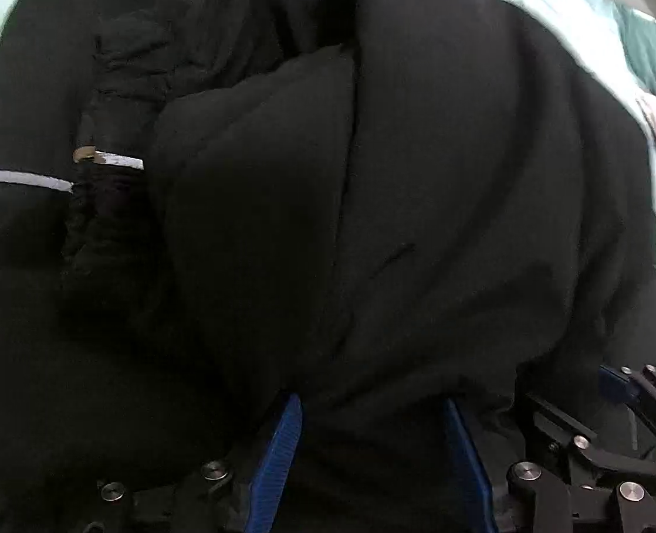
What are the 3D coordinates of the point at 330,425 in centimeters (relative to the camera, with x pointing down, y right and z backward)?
(4.9, 0.0, -10.5)

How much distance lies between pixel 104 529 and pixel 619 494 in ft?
0.38

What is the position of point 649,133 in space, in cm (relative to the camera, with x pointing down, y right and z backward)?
(-28.1, 59.5, -45.4)

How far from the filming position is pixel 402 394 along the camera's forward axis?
104 mm

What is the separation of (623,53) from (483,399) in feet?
2.77

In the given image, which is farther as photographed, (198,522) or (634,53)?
(634,53)

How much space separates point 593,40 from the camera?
39.2cm

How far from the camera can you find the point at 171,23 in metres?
0.10

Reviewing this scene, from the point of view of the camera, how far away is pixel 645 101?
18.77 inches

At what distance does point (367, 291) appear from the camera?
10.0 centimetres

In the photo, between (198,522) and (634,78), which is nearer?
(198,522)

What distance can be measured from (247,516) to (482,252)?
95mm

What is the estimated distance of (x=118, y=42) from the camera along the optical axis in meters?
0.09

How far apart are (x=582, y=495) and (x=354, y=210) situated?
3.71 inches

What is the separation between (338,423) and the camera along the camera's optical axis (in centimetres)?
10.5

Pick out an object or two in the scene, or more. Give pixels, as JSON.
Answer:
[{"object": "large black padded jacket", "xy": [360, 199]}]

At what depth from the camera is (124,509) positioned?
2.28 inches
